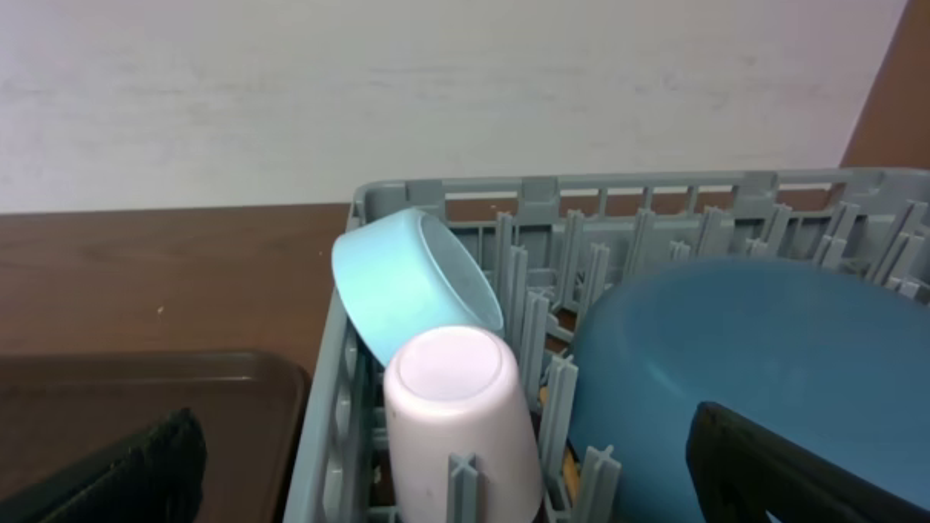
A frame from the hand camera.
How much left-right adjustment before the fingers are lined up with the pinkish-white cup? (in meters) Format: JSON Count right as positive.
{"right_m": 0.008}
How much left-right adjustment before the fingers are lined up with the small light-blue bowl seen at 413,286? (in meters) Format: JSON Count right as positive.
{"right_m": -0.011}
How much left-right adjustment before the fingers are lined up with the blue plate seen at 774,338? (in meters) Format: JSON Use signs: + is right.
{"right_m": 0.153}
